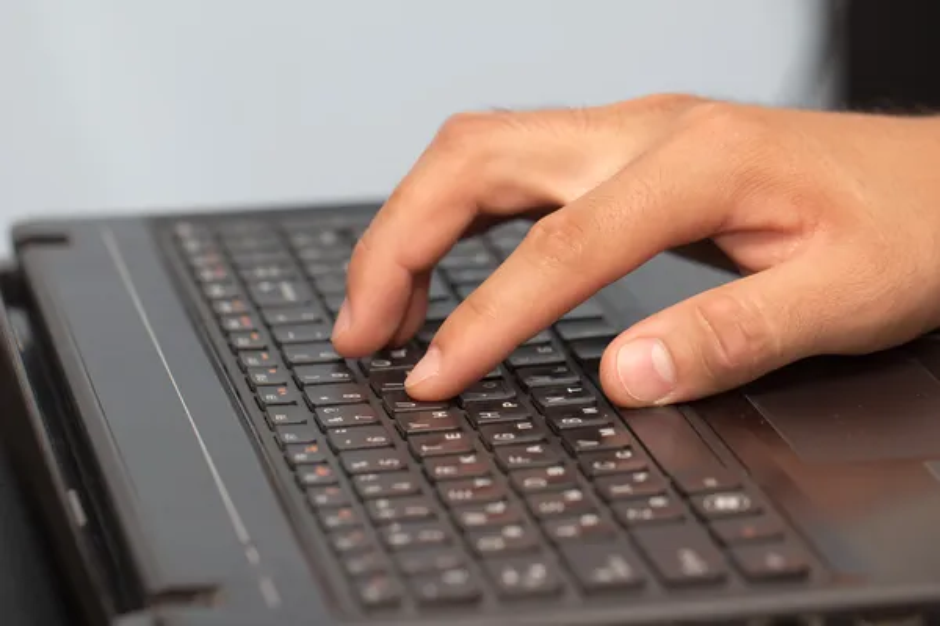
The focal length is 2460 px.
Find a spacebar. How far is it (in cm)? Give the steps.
Pixel: (671, 438)
Edge pixels: (621, 409), (715, 468)
Span in the image = √((715 − 621)² + (468 − 409)²) = 111 px
True span ≈ 3.1 cm
Depth = focal length × true span ÷ span in the image = 2460 × 3.1 ÷ 111 = 68.7 cm
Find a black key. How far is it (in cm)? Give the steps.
Pixel: (682, 554)
Edge pixels: (633, 532), (726, 575)
Span in the image = √((726 − 633)² + (575 − 532)²) = 102 px
True span ≈ 2.6 cm
Depth = focal length × true span ÷ span in the image = 2460 × 2.6 ÷ 102 = 62.7 cm
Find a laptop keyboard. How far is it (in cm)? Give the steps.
Pixel: (477, 448)
Edge pixels: (171, 227), (791, 584)
Span in the image = √((791 − 171)² + (584 − 227)²) = 715 px
True span ≈ 19.6 cm
Depth = focal length × true span ÷ span in the image = 2460 × 19.6 ÷ 715 = 67.4 cm
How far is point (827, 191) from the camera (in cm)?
75.3
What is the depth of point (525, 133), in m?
0.803
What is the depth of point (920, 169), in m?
0.785
